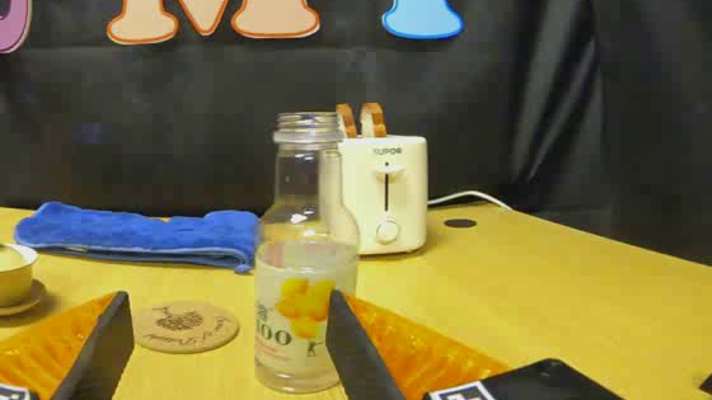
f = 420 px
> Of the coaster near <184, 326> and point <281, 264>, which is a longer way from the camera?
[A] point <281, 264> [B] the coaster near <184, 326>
B
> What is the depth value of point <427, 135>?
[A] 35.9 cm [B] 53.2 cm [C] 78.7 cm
C
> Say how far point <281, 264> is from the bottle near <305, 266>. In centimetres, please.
1.5 cm.
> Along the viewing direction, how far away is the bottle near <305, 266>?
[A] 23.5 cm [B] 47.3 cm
A
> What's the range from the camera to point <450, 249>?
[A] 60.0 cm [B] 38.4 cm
A
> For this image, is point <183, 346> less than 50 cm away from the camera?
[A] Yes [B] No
A
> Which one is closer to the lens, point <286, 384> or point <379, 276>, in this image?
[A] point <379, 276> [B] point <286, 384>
B
